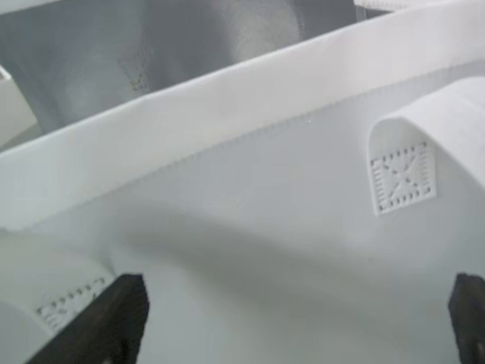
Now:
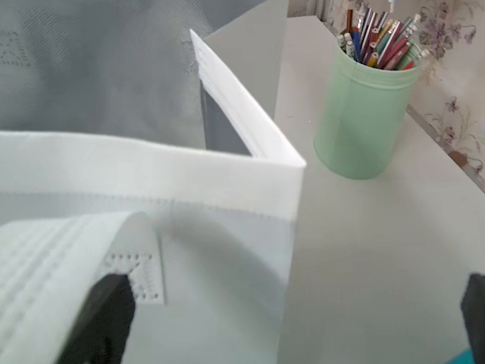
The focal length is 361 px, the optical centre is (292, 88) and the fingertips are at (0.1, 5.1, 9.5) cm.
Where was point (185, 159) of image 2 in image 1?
[469, 6]
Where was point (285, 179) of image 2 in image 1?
out of view
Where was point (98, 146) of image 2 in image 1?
[384, 24]
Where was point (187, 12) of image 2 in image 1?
out of view
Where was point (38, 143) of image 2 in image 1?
[333, 44]
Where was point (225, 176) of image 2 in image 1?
out of view
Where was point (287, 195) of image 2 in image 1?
out of view
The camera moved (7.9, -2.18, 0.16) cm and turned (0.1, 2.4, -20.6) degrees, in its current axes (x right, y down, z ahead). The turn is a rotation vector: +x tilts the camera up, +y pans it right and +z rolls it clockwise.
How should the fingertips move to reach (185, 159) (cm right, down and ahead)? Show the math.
Same point in image 1: (469, 6)
Lens distortion: small
Without the rotation = (469, 6) rotated by (-0.1, -2.4, 20.6) degrees = (468, 72)
Parallax in x = 468 - 185 = 283 px
Pixels from centre = 468 - 292 = 176 px
Depth = (focal length * move right - pixels from centre * move ahead) / parallax = (361 * 7.9 - 176 * 0.16) / 283 = (2851.9 - 28.16) / 283 = 2823.74 / 283 = 10.0 cm
Right of the camera: about -3.0 cm
Down from the camera: about 1.8 cm
From the fingertips = (right, down, depth) - fingertips = (-3.0, 1.8, 10.0) - (0.1, 5.1, 9.5) = (-3.1, -3.3, 0.5) cm
Between the fingers? no
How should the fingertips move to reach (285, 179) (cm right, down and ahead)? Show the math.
Same point in image 1: out of view, so can't triangulate
Depth by eye: about 10.0 cm
Right of the camera = (x - centre x) * depth / focal length = (285 - 292) * 10.0 / 361 = -0.2 cm
Down from the camera = (y - centre y) * depth / focal length = (179 - 88) * 10.0 / 361 = 2.5 cm
From the fingertips = (right, down, depth) - fingertips = (-0.2, 2.5, 10.0) - (0.1, 5.1, 9.5) = (-0.3, -2.6, 0.5) cm
Between the fingers? no
